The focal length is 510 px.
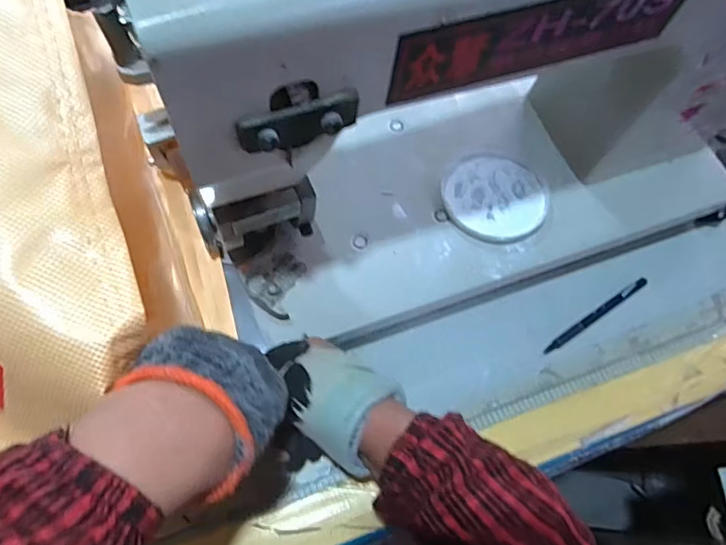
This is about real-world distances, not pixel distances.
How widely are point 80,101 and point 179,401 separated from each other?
0.631 feet

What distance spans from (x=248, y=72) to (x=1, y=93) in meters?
0.17

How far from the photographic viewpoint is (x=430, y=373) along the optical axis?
442 mm

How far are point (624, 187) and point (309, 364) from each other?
1.068ft

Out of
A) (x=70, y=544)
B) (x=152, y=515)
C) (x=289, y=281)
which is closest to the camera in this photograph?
(x=70, y=544)

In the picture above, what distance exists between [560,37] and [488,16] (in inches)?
2.16

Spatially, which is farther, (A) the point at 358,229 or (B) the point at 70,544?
(A) the point at 358,229

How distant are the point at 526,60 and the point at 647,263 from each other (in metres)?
0.30

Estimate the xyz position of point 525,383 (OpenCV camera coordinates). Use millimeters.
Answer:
(140, 96, 447)

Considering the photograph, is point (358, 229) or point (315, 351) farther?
point (358, 229)

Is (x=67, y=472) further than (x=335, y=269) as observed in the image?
No

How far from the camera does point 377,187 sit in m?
0.45

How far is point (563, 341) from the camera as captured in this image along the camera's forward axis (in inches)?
18.28

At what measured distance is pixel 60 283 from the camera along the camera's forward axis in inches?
10.07

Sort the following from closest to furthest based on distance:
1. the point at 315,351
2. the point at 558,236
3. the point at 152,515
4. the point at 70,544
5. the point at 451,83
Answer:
1. the point at 70,544
2. the point at 152,515
3. the point at 451,83
4. the point at 315,351
5. the point at 558,236

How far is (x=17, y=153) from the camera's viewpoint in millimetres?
269

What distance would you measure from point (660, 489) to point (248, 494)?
1.07 meters

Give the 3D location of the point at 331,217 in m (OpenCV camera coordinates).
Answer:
(-0.028, -0.047, 0.430)

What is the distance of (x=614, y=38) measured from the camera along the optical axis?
11.44 inches

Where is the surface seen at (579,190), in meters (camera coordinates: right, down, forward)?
(0.188, -0.071, 0.464)

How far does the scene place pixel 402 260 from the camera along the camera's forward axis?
421mm

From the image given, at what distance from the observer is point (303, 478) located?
1.303 feet

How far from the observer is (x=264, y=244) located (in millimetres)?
417
